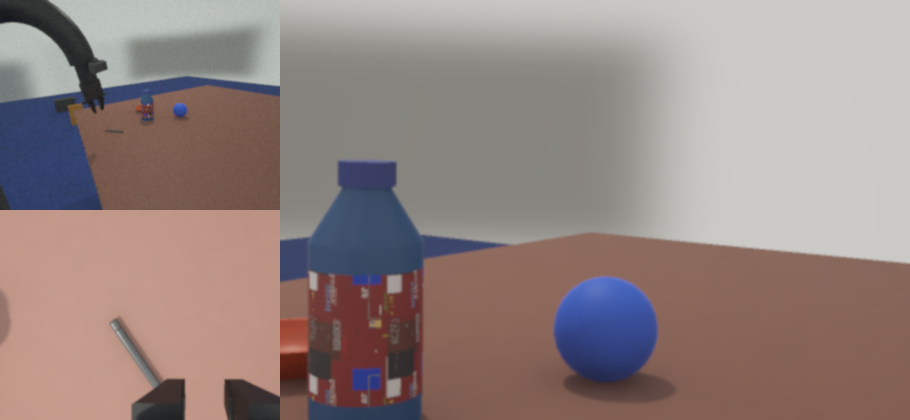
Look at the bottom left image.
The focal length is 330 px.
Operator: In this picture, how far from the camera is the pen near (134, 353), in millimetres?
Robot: Its depth is about 285 mm.
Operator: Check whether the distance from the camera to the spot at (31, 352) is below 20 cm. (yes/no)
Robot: no
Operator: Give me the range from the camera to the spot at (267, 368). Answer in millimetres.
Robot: That's 260 mm.
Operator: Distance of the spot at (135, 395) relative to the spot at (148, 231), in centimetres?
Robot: Just about 14.5 cm.
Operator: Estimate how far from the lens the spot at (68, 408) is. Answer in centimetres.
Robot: Around 33.3 cm.
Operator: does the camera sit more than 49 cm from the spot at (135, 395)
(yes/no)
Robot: no
